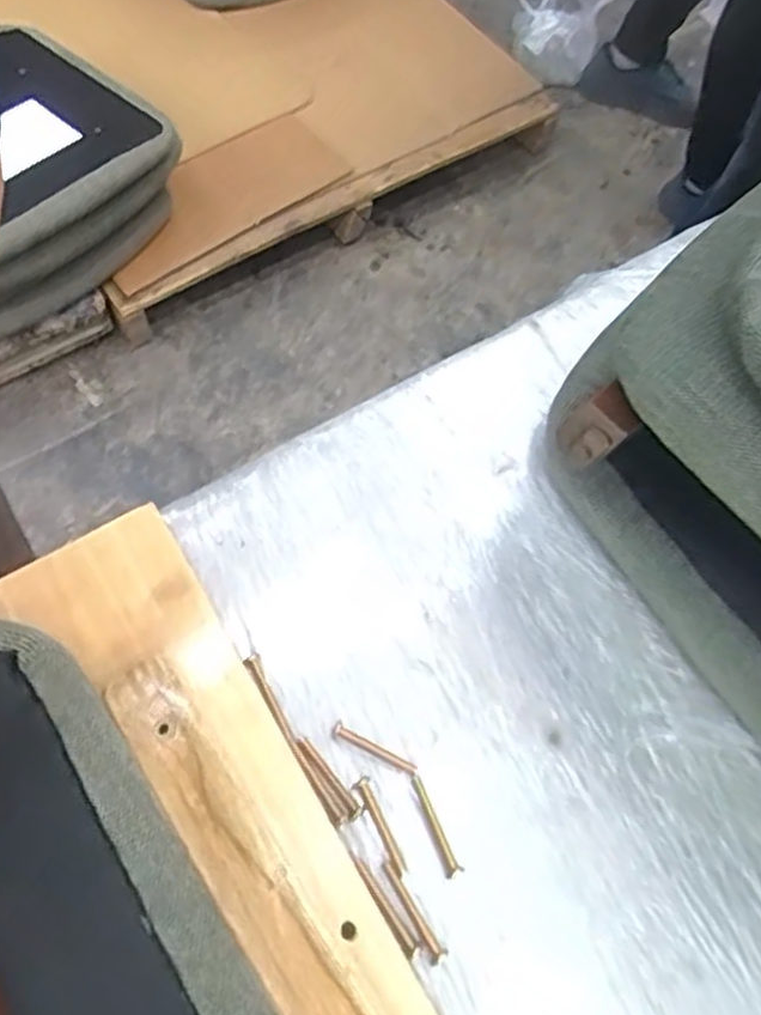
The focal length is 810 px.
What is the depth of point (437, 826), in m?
0.45
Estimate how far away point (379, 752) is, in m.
0.46
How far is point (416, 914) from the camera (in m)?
0.43
